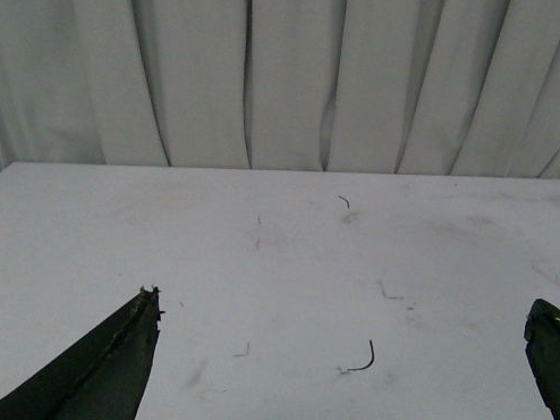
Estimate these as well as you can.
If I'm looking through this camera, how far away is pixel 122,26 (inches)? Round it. 22
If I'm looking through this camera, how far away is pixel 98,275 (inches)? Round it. 20
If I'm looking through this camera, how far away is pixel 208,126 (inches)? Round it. 26
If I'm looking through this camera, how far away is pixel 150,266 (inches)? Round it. 20
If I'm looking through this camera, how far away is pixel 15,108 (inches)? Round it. 26
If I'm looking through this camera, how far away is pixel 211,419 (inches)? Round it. 14
